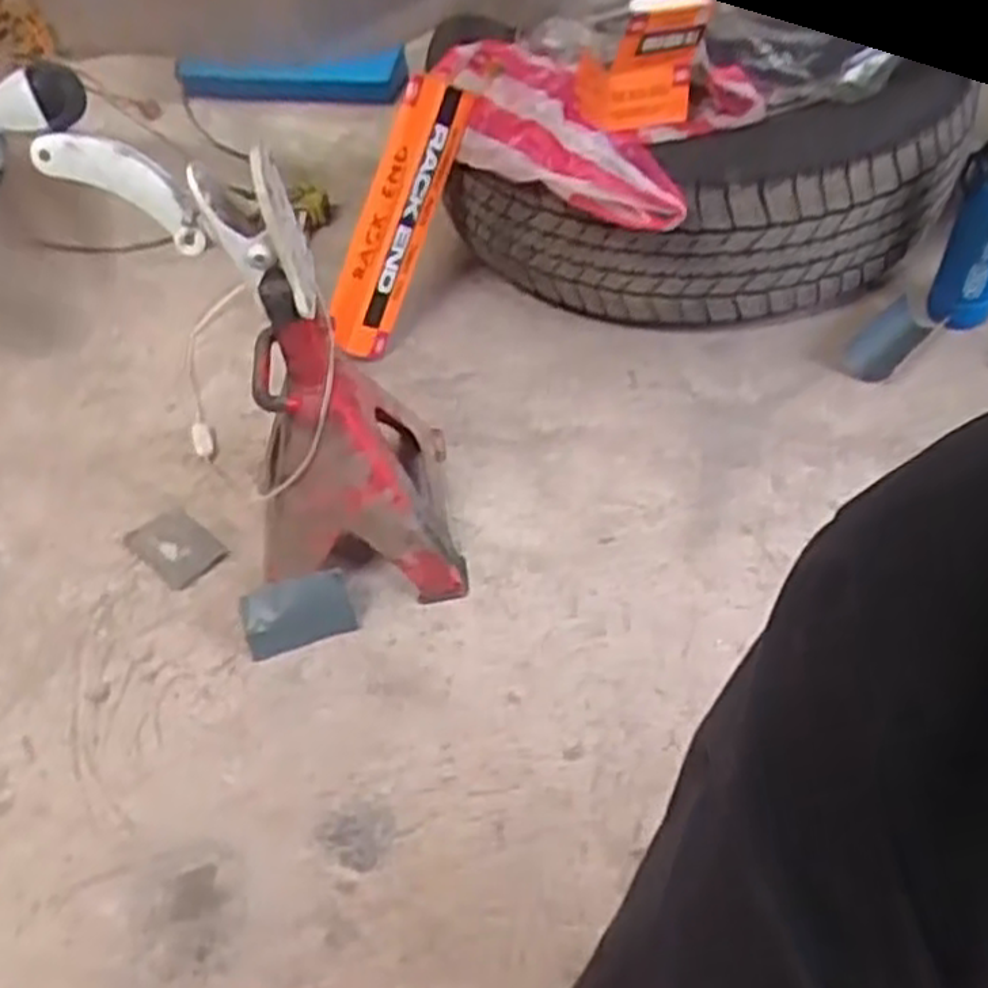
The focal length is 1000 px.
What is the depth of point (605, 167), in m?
1.17
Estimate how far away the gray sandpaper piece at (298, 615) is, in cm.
103.4
